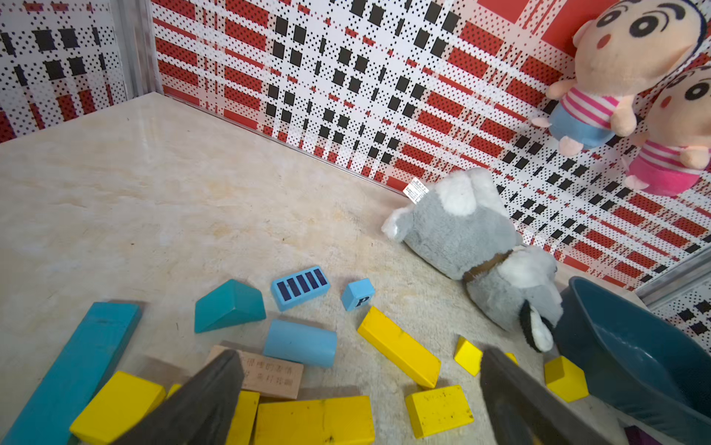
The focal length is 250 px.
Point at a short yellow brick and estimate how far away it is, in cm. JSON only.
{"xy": [438, 408], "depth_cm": 23.1}
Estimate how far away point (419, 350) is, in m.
0.27
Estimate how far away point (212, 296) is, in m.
0.23
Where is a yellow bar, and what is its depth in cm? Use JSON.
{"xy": [245, 411], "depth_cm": 18.0}
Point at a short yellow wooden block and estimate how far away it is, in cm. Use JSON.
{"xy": [391, 340], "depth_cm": 26.1}
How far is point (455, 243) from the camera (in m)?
0.33
